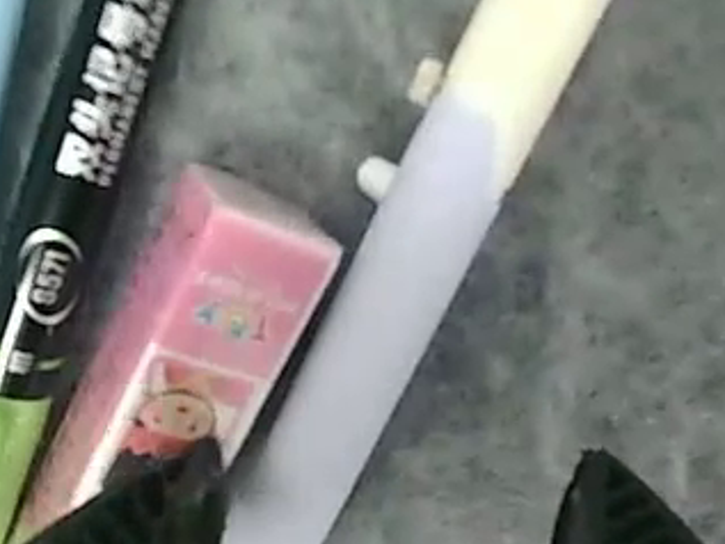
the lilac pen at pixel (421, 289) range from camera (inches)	4.7
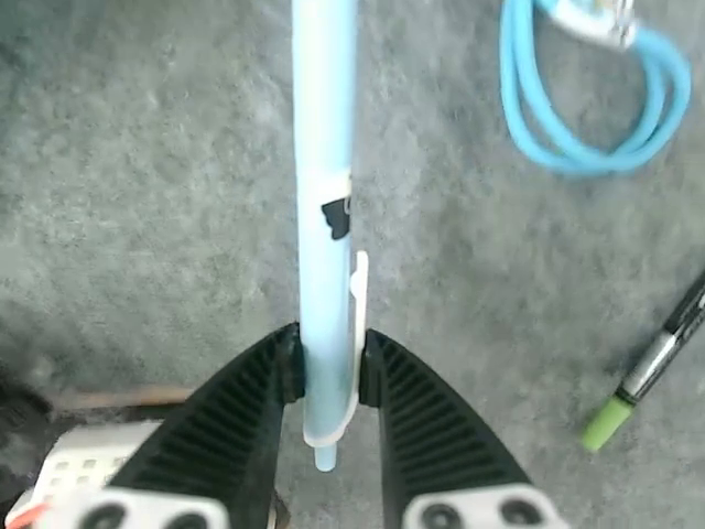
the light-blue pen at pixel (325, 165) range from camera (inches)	3.8
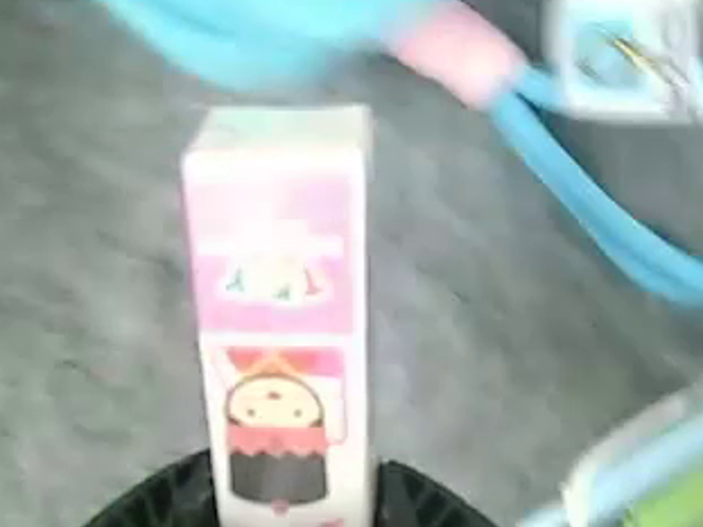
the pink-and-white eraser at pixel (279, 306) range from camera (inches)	4.3
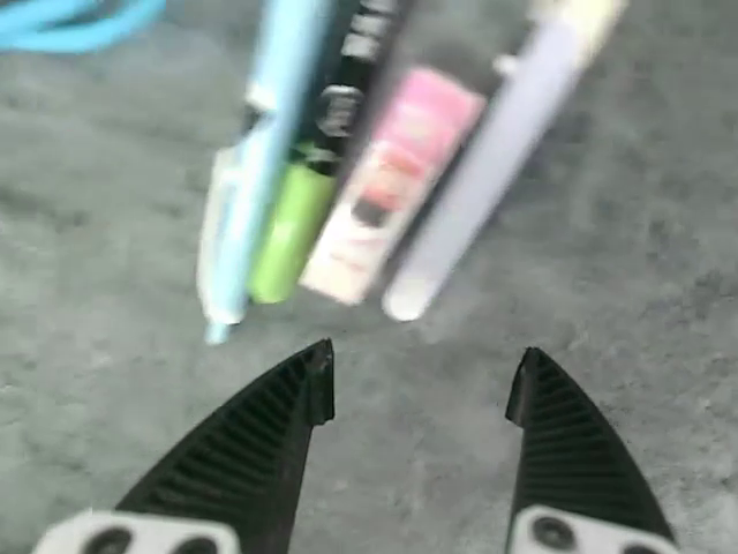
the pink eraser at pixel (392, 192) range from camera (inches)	5.0
